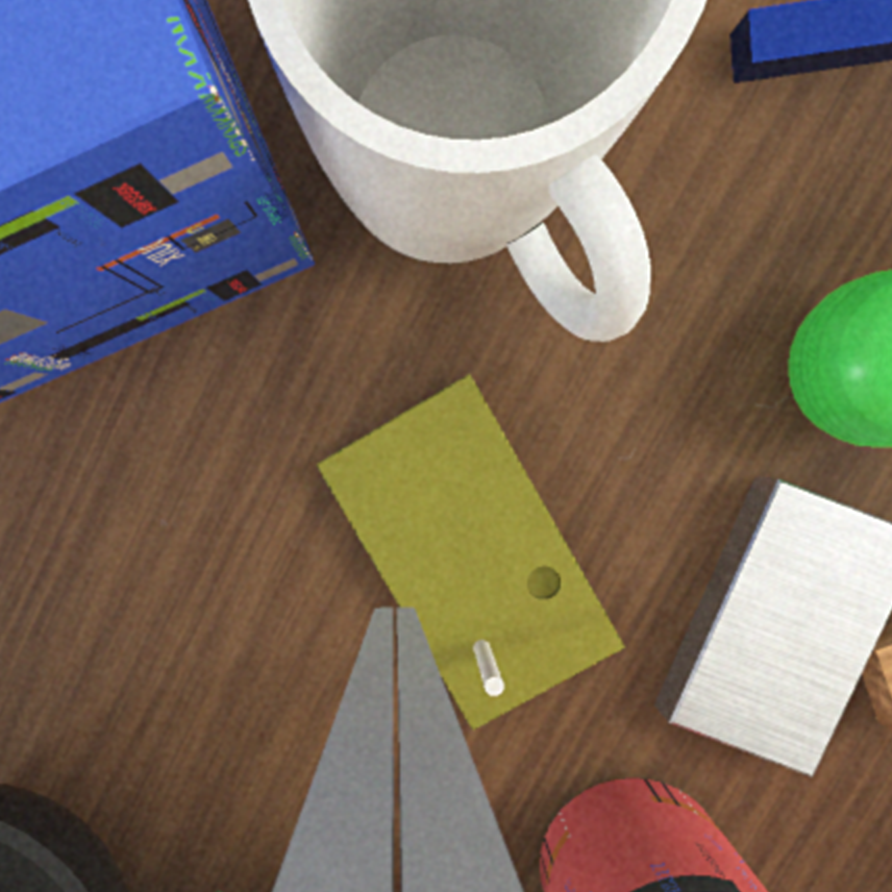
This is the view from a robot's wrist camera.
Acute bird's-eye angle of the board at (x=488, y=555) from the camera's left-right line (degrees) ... 60 deg
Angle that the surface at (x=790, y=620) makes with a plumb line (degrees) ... 90 deg
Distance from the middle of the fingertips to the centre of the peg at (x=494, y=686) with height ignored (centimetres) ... 3 cm
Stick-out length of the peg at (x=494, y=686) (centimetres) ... 3 cm
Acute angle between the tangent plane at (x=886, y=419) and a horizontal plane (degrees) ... 52 deg
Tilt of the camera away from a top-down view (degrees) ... 2 deg
